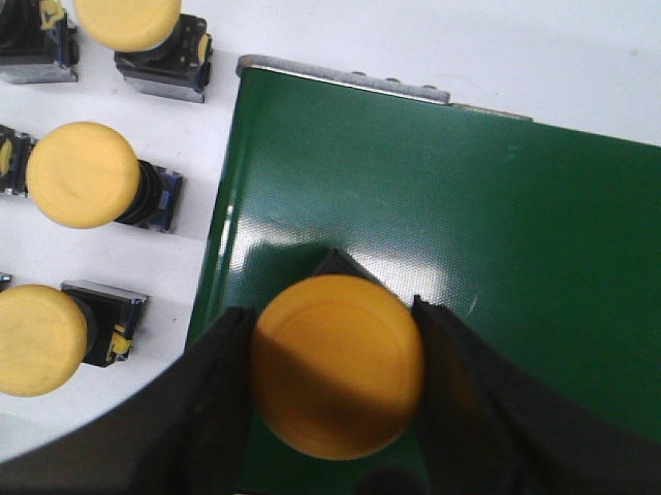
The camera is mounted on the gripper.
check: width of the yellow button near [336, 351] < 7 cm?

Yes

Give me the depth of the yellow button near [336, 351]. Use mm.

About 109 mm

